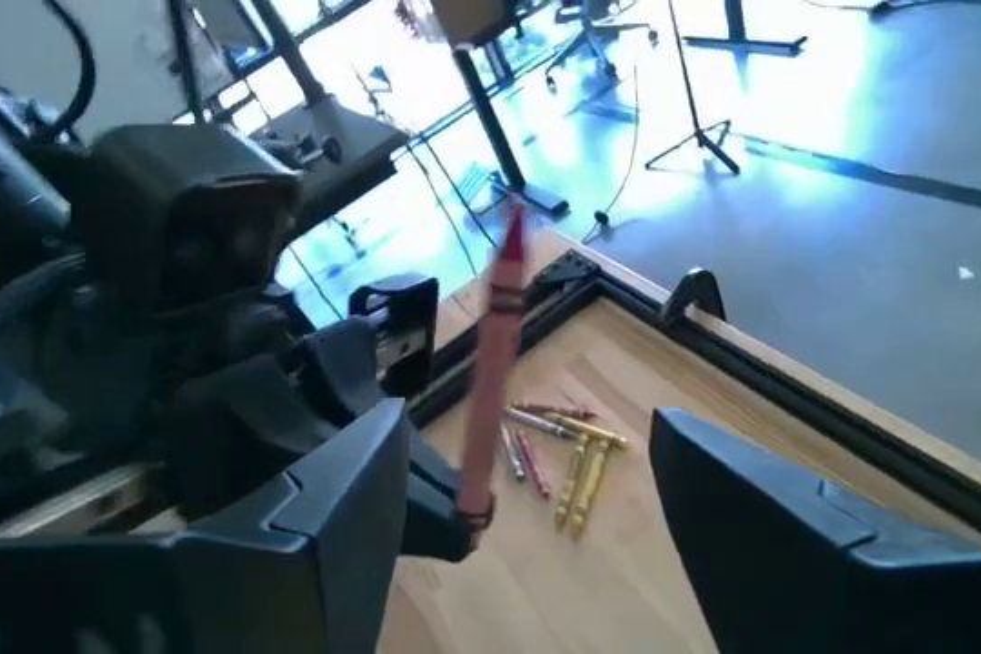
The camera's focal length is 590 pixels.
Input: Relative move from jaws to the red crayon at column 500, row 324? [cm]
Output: The three-part move needed to put the fingertips on the red crayon at column 500, row 324 is 0.8 cm left, 1.0 cm up and 2.8 cm forward.
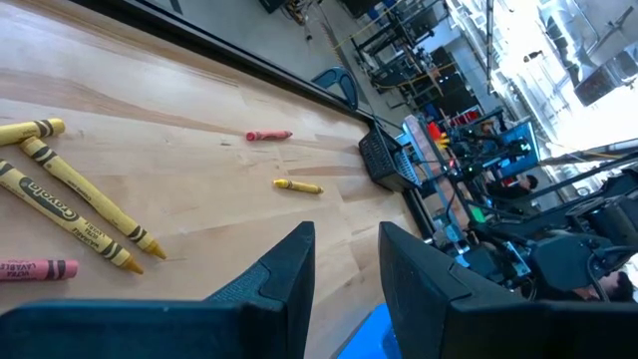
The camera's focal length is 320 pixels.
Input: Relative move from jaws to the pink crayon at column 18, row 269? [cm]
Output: The three-part move needed to put the fingertips on the pink crayon at column 18, row 269 is 14.0 cm left, 2.6 cm down and 1.9 cm forward.
